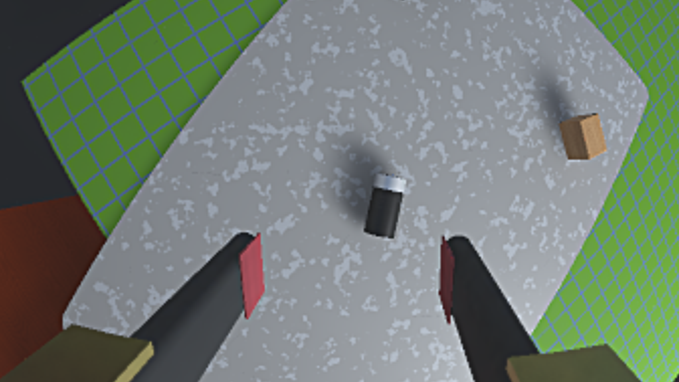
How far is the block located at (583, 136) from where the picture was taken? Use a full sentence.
The block located at (583, 136) lies at roughly 37.1 cm from the camera.
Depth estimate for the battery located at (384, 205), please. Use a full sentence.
Along the camera's viewing axis, the battery located at (384, 205) is 34.4 cm out.
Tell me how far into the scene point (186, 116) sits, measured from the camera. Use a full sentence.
The photo places point (186, 116) at a depth of 33.5 cm.
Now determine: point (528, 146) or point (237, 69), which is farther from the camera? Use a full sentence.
Of point (528, 146) and point (237, 69), the more remote from the camera is point (528, 146).
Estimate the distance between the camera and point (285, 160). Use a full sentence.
The distance between the lens and point (285, 160) is 35.1 cm.
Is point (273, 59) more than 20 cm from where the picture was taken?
yes
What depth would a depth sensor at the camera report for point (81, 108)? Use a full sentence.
The estimated depth of point (81, 108) from the camera is 31.6 cm.
